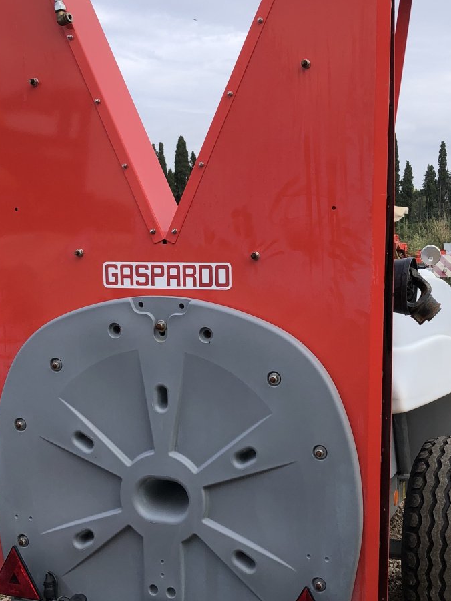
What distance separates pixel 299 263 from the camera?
2084 mm

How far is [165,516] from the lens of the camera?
220 cm

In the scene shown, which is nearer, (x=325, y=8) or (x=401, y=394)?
(x=325, y=8)

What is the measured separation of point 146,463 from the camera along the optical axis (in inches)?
86.0

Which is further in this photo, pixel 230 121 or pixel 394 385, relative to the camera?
pixel 394 385

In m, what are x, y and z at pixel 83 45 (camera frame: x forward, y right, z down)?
(2.25, -0.39, -0.70)

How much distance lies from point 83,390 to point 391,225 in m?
0.98

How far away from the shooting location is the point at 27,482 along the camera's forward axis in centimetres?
236

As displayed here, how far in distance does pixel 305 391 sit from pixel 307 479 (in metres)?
0.23

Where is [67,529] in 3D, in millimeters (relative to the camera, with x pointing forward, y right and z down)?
(2299, -460, 669)

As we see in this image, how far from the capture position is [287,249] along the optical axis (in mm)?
2090

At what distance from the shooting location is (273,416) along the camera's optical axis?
6.79 feet

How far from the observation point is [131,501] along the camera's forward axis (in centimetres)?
221

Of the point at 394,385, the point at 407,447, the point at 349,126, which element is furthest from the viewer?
the point at 407,447

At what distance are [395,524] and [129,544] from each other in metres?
2.28

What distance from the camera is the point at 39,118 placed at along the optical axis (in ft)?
7.58

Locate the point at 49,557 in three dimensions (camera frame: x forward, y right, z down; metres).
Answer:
(2.35, -0.53, 0.77)

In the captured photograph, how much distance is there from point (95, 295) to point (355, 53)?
3.14ft

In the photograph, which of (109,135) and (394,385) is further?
(394,385)

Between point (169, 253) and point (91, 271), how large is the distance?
0.25 metres

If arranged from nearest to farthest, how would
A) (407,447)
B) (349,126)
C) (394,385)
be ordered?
(349,126) < (394,385) < (407,447)

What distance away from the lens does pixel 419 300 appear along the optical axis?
2378 mm

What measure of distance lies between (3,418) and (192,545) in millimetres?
690
